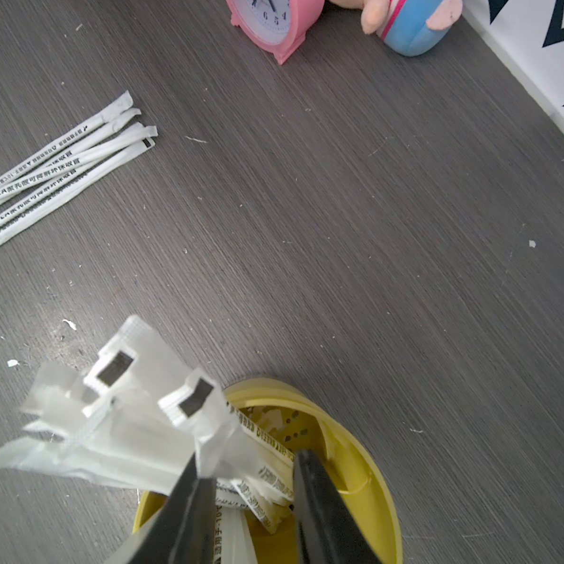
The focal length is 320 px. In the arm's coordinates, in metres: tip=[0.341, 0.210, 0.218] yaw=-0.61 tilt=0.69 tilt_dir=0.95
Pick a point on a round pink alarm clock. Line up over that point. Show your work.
Round pink alarm clock: pixel (275, 20)
Spot straight below the gripper: (258, 393)
Gap right in the picture ~ 0.013 m
Gap up in the picture ~ 0.329 m
Picture right, in the arm's axes = (cos(yaw), sin(yaw)) = (cos(-0.61), sin(-0.61)) = (0.820, -0.573)
Picture up, in the arm's axes = (-sin(yaw), cos(yaw)) = (0.573, 0.820)
Move = gap right * picture right + gap up * picture up = 0.013 * (0.820, -0.573) + 0.329 * (0.573, 0.820) = (0.199, 0.262) m
Goal = tip + move = (0.341, 0.210) + (0.199, 0.262) = (0.540, 0.472) m
Length of the move = sqrt(0.199**2 + 0.262**2) = 0.329 m
Already lined up (within 0.02 m)? 0.329 >= 0.02, so no
